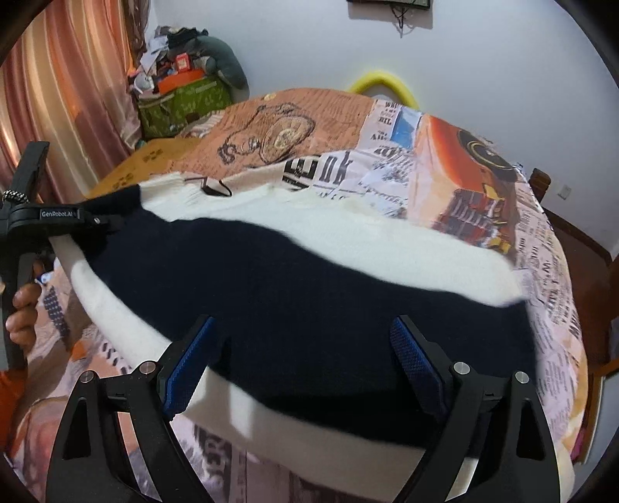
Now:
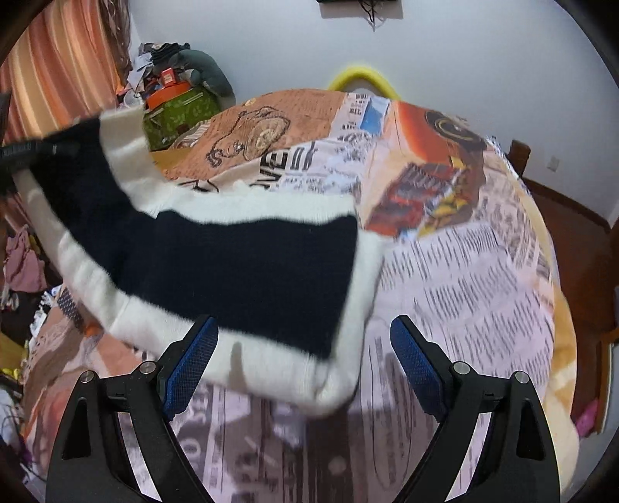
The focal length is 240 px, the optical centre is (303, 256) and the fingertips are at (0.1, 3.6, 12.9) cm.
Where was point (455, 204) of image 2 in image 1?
[501, 248]
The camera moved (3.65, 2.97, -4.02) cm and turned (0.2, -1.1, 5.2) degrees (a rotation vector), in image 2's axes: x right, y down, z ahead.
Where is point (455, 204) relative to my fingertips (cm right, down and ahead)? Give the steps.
Same point in image 1: (501, 248)
Lens distortion: too large to triangulate
Estimated depth: about 21.2 cm
Right of the camera: about 16.1 cm
Down from the camera: about -5.5 cm
From the fingertips = (right, down, depth) - fingertips = (16.1, -5.5, 21.2) - (0.1, 3.6, 12.9) = (16.0, -9.1, 8.3) cm
Would the fingertips close on that exact spot? no
